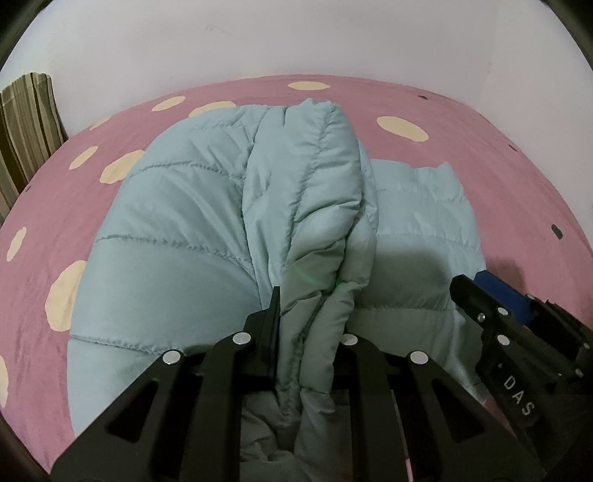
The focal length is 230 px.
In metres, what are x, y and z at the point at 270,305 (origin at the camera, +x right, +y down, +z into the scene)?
(-0.011, 0.025, 0.090)

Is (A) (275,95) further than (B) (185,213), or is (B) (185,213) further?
(A) (275,95)

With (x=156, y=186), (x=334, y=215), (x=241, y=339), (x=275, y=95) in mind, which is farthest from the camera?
(x=275, y=95)

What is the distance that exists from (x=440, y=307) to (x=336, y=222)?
0.303ft

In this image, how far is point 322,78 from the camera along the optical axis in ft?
1.809

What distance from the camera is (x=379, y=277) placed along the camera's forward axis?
0.410ft

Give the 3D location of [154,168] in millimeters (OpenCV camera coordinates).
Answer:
(-98, -52, 128)

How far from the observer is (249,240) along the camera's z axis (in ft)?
0.381

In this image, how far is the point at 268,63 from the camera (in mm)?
546

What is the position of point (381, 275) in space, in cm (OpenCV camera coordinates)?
(4.9, 1.9, 12.5)

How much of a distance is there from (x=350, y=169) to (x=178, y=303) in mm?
104

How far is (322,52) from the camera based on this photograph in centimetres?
52.6

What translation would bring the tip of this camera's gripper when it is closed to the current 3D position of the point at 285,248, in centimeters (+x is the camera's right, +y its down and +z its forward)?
(-0.5, -3.2, -2.8)

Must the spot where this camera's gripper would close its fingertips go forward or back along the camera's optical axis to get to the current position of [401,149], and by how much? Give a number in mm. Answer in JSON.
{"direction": "forward", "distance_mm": 181}

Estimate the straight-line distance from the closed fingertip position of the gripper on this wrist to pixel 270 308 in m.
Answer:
0.044

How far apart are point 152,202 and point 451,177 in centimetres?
24.8

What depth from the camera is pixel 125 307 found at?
8.3 cm

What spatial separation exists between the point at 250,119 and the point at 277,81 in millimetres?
522

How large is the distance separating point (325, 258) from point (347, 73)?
0.764 m

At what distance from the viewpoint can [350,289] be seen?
0.095 m

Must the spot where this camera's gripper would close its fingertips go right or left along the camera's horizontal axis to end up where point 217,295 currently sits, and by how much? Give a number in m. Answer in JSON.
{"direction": "left", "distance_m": 0.037}

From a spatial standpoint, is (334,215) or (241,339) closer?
(241,339)

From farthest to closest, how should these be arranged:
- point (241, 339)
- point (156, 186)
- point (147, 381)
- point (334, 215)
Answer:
point (156, 186)
point (334, 215)
point (241, 339)
point (147, 381)

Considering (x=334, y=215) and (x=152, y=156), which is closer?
(x=334, y=215)

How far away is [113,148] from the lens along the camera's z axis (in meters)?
0.349

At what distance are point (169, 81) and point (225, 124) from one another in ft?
2.260

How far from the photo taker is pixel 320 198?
0.102m
